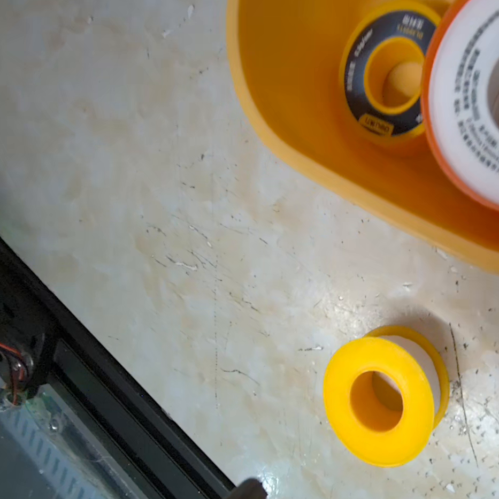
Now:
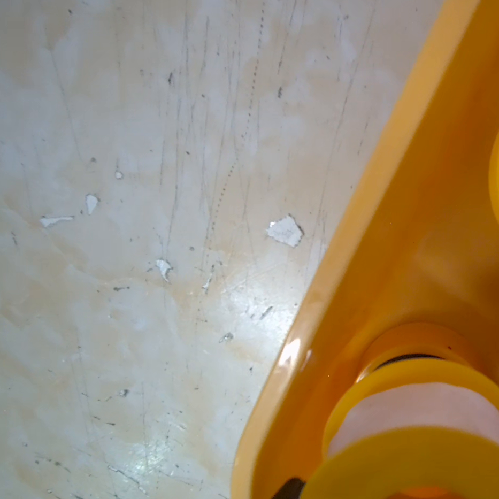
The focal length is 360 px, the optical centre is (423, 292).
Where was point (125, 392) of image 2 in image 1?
[203, 157]
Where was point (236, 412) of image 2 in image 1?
[272, 157]
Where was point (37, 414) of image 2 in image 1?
[151, 189]
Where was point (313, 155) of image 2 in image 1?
out of view
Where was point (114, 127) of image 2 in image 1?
out of view
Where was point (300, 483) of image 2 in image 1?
on the gripper
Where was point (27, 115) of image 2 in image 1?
out of view
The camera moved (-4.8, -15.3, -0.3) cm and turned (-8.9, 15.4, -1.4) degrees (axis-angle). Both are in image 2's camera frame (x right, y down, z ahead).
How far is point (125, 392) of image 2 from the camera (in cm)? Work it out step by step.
Same point in image 1: (203, 157)
Lens distortion: small, but non-square pixels can throw off triangulation
Depth ~ 16.5 cm
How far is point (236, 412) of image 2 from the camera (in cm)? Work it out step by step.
Same point in image 1: (272, 157)
Lens distortion: small, but non-square pixels can throw off triangulation
Depth ~ 16.4 cm
